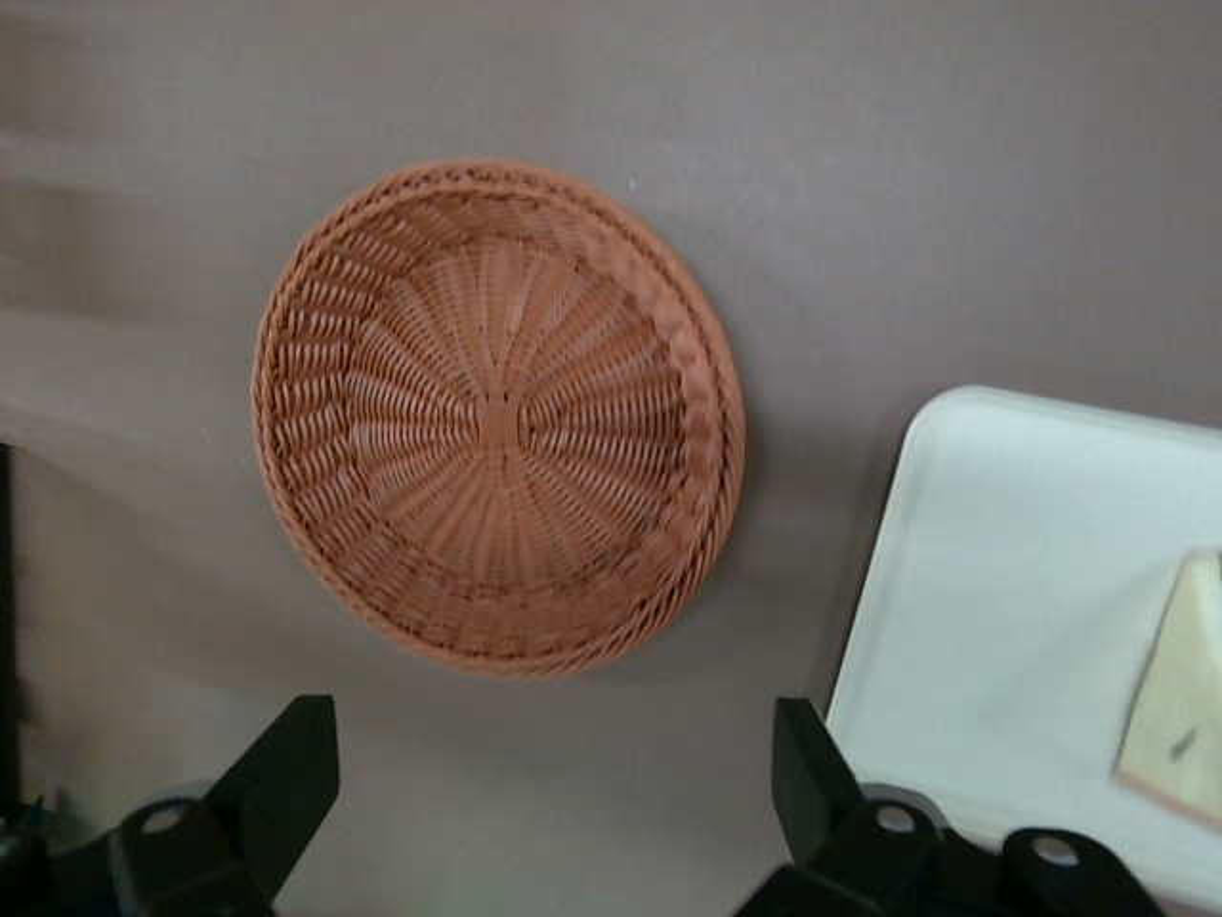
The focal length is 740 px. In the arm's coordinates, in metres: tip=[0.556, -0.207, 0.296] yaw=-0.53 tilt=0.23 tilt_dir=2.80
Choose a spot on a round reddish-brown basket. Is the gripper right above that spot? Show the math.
Round reddish-brown basket: at (499, 400)
Going straight down, the gripper lands at: (697, 469)
Error right in the image ≈ -0.124 m
Error up in the image ≈ 0.033 m
Image right, in the arm's axes = (cos(yaw), sin(yaw)) = (cos(-0.53), sin(-0.53)) = (0.863, -0.506)
Image up, in the arm's axes = (-sin(yaw), cos(yaw)) = (0.506, 0.863)
Move = error right × image right + error up × image up = -0.124 × (0.863, -0.506) + 0.033 × (0.506, 0.863) = (-0.090, 0.091) m
New position = tip + move = (0.556, -0.207) + (-0.090, 0.091) = (0.466, -0.116) m
Distance to move = √((-0.090)² + 0.091²) = 0.128 m
Lined up (within 0.02 m)? 0.128 ≥ 0.02, so no
